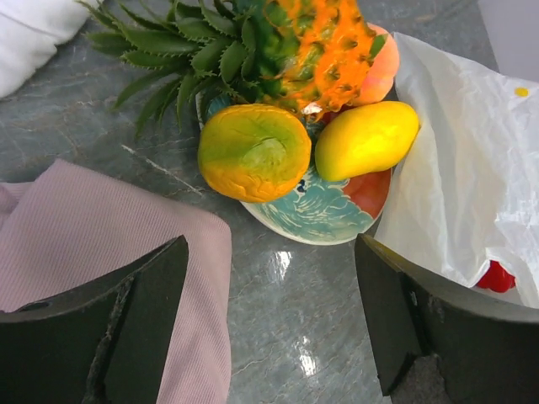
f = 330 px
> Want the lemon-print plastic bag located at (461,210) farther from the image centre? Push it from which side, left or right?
left
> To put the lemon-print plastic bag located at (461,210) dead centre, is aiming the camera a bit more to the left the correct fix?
no
